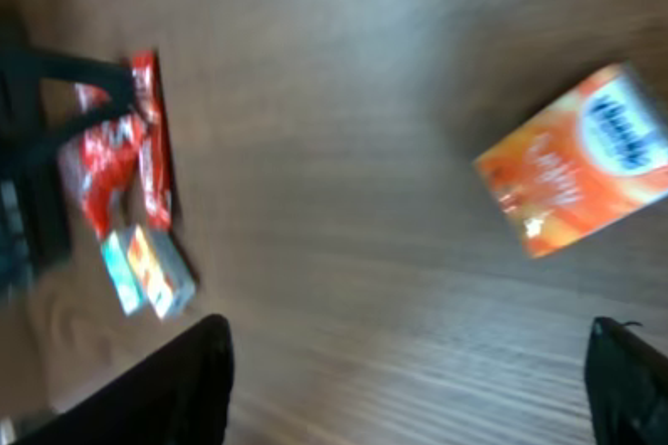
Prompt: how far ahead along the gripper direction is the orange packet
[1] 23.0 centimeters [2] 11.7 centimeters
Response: [2] 11.7 centimeters

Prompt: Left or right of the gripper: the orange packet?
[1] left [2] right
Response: [2] right

